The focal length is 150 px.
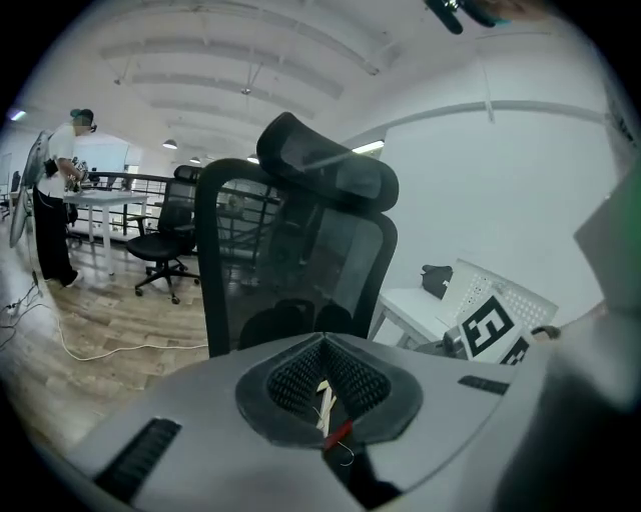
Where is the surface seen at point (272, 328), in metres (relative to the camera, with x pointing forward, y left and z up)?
(0.297, 0.111, -0.154)

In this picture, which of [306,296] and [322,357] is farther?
[306,296]

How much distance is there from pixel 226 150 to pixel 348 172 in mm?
6713

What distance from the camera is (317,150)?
288 mm

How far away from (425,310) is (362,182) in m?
0.470

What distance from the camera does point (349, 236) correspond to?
381 millimetres

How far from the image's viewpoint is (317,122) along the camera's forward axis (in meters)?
3.094

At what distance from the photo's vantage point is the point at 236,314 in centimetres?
25.6

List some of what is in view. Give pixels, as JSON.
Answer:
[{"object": "pale hanger bar", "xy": [326, 401]}]

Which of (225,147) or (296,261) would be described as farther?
(225,147)

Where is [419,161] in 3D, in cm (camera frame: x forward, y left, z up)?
(100.3, -76.7, 77.9)

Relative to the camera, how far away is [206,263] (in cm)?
22.2

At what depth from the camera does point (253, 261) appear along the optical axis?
268 mm

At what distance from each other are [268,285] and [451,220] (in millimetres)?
1087

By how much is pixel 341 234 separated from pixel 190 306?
135.4cm

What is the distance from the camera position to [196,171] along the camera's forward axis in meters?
1.124

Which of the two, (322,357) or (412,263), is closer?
(322,357)

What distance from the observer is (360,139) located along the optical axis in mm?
1725
